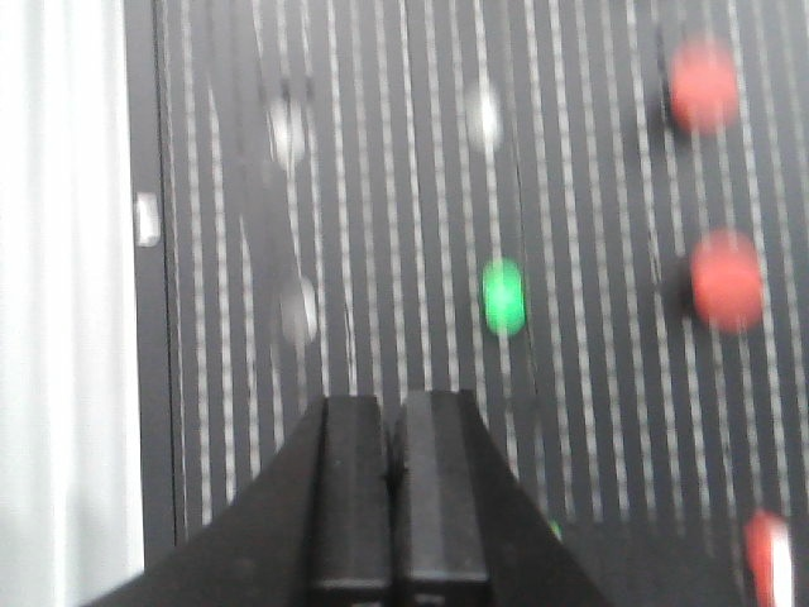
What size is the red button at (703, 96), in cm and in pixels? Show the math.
Physical span ~ 5.9 cm
Edges: (699, 39), (707, 133)
Span in pixels = sqrt((707 - 699)**2 + (133 - 39)**2) = 94 px
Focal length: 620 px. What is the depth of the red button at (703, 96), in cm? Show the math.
Depth = focal length * physical span / span in pixels = 620 * 5.9 / 94 = 38.9 cm
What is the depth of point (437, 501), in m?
0.083
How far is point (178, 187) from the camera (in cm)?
40.1
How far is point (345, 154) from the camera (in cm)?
39.9
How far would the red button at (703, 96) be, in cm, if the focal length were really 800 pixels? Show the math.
Depth = focal length * physical span / span in pixels = 800 * 5.9 / 94 = 50.2 cm
